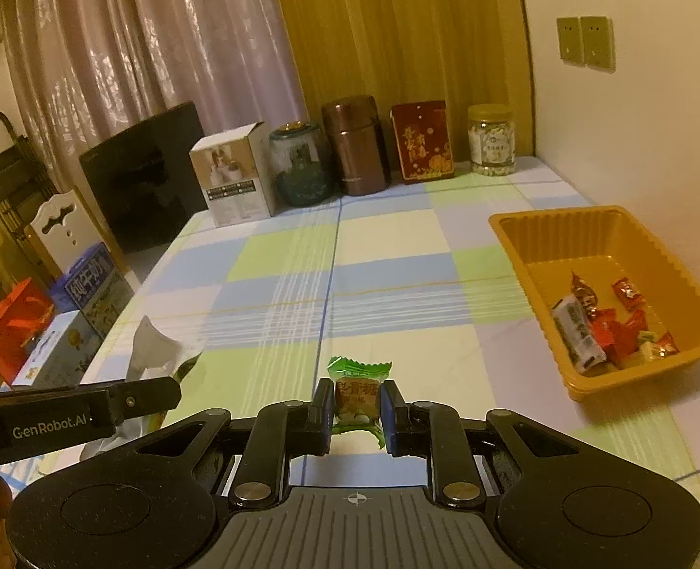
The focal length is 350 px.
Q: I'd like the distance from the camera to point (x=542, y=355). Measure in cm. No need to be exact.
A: 32 centimeters
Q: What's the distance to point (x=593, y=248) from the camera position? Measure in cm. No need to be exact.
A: 41 centimeters
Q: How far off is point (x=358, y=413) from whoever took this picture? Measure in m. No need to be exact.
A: 0.13 meters
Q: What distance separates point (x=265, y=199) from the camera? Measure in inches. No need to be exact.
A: 27 inches
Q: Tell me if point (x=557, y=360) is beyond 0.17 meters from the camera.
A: Yep
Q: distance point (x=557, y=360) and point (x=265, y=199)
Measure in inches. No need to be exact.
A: 24 inches
